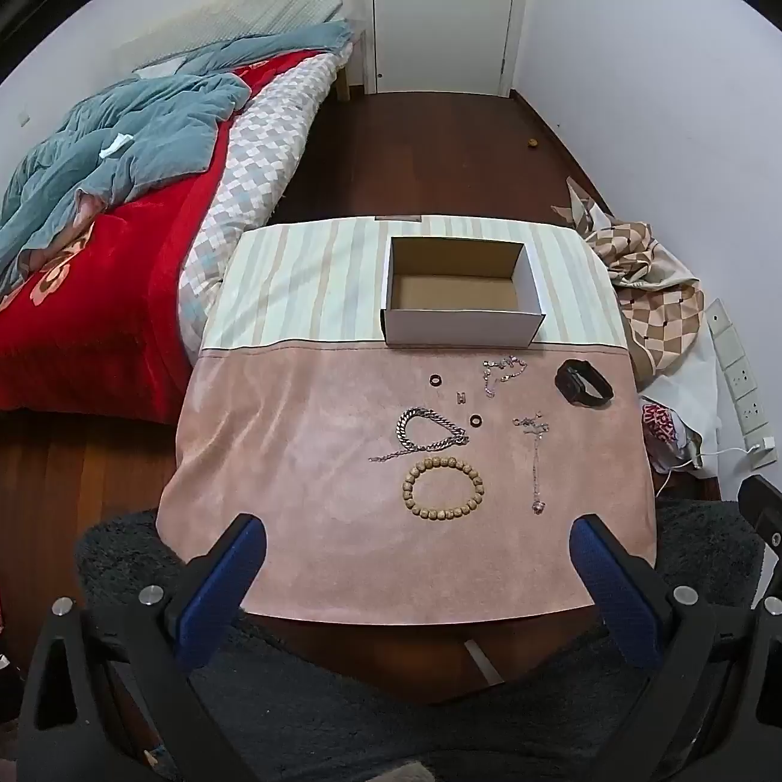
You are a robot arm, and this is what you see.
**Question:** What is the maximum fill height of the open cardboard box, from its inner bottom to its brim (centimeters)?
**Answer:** 7

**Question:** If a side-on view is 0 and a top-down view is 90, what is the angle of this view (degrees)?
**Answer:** 65

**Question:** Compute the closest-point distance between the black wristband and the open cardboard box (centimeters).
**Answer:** 5

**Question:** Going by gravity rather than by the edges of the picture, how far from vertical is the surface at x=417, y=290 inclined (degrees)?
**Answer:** 89

